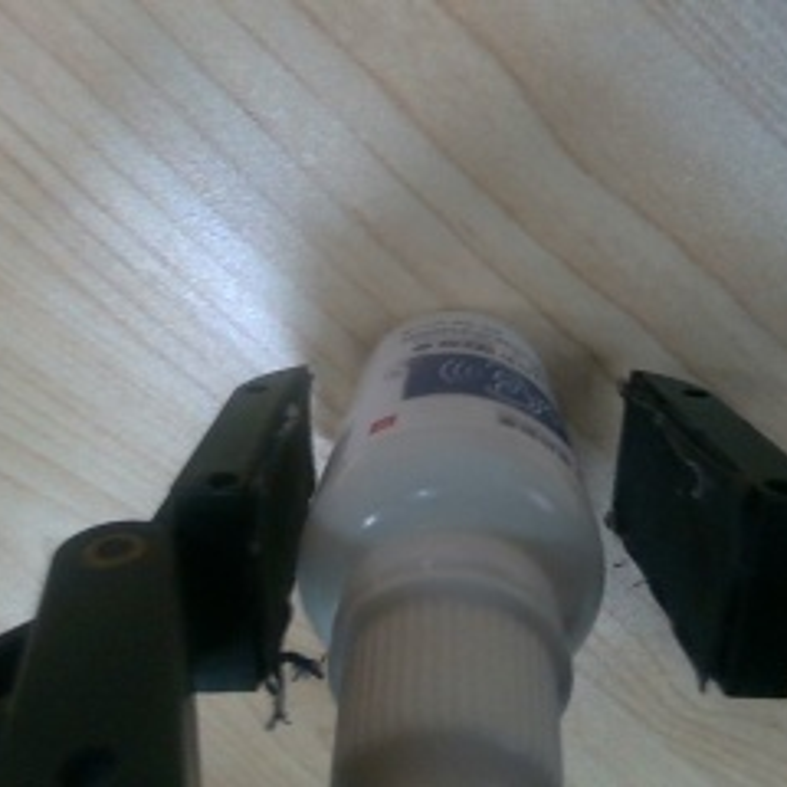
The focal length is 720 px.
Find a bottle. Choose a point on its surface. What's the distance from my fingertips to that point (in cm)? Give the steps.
Where the fingertips would meet: at (452, 434), depth ≈ 11.2 cm
Bottle: at (457, 493), depth ≈ 6.6 cm
Ahead = object depth - fingertip depth = 6.6 - 11.2 = -4.6 cm
Right of the fingertips ≈ -0.3 cm
Down from the fingertips ≈ 0.3 cm
Straight-line distance = sqrt(ahead^2 + right^2 + down^2) = sqrt((-4.6)^2 + (-0.3)^2 + 0.3^2) = 4.6 cm
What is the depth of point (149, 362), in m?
0.118
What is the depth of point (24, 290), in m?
0.115
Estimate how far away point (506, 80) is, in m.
0.098
